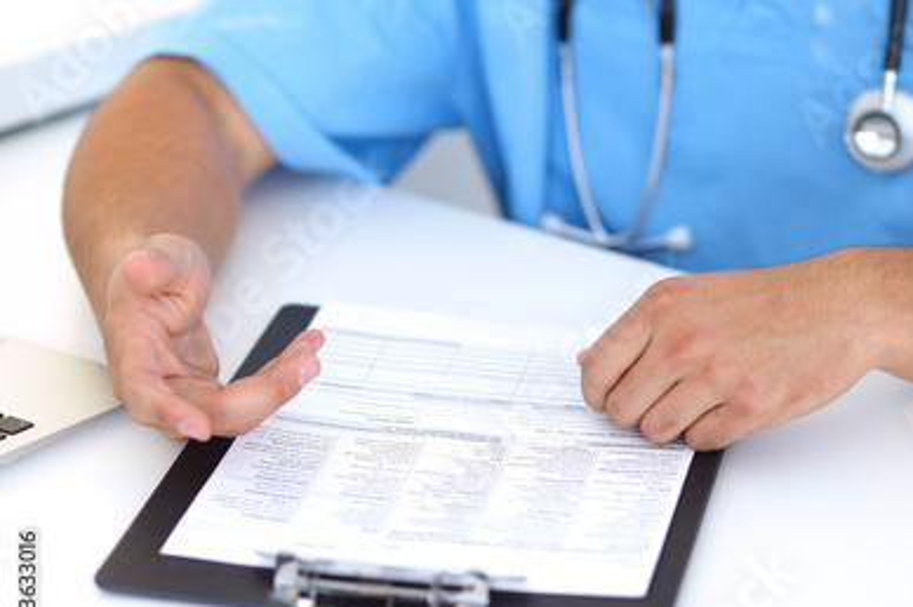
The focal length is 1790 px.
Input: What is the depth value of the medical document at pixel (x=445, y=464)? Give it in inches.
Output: approximately 31.9 inches
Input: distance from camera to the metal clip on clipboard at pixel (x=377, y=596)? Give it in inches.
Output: approximately 29.1 inches
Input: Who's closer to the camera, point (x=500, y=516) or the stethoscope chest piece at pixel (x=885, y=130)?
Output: point (x=500, y=516)
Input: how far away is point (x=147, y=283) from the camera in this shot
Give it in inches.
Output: approximately 32.8 inches
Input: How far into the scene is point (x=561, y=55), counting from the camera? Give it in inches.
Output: approximately 42.9 inches
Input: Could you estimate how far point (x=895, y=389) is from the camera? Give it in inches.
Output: approximately 34.3 inches
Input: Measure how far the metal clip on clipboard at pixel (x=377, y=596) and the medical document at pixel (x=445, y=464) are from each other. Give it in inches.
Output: approximately 3.5 inches
